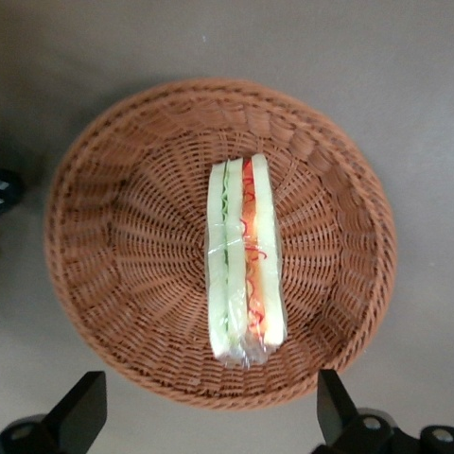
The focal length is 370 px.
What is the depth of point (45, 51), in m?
0.305
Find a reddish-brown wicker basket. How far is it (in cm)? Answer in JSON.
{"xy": [126, 219], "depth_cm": 32.7}
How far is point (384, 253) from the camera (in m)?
0.286
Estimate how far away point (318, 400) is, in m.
0.145
